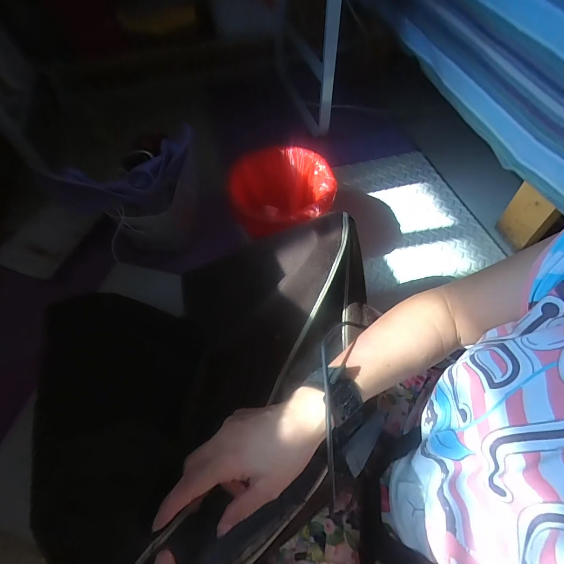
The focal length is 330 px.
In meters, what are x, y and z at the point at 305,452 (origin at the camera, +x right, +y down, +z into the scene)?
(0.020, 0.148, 0.292)

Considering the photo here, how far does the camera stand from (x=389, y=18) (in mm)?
702

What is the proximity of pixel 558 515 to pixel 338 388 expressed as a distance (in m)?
0.164

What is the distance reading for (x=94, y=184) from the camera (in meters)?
0.598

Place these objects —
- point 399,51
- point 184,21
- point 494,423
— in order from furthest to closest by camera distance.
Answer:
point 184,21 → point 399,51 → point 494,423

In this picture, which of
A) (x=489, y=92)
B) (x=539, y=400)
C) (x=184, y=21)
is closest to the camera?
(x=539, y=400)

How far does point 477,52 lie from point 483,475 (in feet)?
1.685

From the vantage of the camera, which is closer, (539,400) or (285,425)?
(539,400)

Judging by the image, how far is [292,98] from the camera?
1022 millimetres

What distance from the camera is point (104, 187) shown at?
60.6 cm

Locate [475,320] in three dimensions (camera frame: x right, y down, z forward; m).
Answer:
(0.189, 0.038, 0.327)

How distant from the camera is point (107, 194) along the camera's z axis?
606mm

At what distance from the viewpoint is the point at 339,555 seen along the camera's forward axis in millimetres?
407

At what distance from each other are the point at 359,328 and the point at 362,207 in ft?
1.532

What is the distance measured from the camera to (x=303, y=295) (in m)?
0.420

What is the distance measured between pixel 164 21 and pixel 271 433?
97.0 cm

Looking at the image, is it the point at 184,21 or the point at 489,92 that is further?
the point at 184,21

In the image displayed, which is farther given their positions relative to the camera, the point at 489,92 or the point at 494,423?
the point at 489,92

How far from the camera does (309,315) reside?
42.8 cm

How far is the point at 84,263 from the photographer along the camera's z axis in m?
0.805

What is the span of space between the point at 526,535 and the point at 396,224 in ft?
2.127

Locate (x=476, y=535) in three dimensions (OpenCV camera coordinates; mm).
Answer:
(157, 206, 271)

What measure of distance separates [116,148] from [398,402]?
30.01 inches
